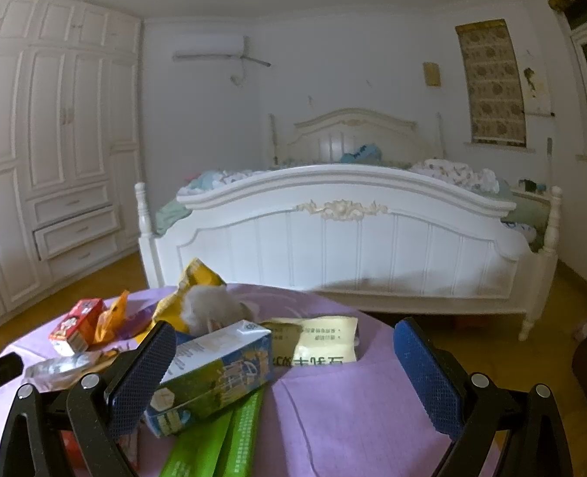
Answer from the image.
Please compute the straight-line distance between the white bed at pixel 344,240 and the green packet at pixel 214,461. 90.4 cm
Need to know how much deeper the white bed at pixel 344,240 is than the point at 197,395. My estimate is 82.6 cm.
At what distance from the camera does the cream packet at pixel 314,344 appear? Maybe 24.7 cm.
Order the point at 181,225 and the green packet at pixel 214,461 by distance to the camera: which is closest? That would be the green packet at pixel 214,461.
